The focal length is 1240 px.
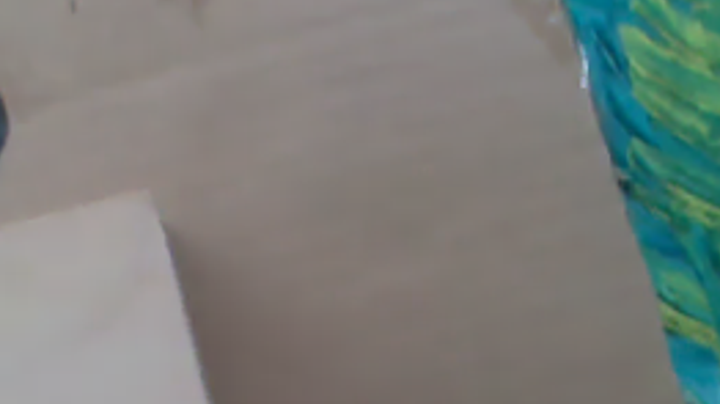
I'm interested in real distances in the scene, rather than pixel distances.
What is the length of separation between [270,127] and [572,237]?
8.2 cm

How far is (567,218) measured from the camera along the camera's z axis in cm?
32.4

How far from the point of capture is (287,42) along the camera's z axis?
0.321m

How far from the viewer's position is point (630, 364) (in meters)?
0.321

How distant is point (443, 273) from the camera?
31.8cm

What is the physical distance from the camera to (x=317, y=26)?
32.2 centimetres

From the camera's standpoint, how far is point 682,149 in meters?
0.334

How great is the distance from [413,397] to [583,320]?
0.048 metres

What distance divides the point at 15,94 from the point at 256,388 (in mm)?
96

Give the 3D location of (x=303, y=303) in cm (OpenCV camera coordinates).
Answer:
(-1.4, 2.6, 31.3)

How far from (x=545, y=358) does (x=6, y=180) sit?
0.472ft

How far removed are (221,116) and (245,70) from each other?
0.53 inches

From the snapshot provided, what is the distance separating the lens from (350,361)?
0.312 meters

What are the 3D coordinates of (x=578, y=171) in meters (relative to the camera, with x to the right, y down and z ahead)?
(0.056, -0.007, 0.326)

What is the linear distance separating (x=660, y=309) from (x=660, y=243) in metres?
0.017

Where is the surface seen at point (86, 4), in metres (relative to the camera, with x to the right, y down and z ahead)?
(-0.069, -0.050, 0.316)

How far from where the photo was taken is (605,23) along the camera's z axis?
336 mm

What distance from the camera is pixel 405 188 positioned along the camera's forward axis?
0.320 meters
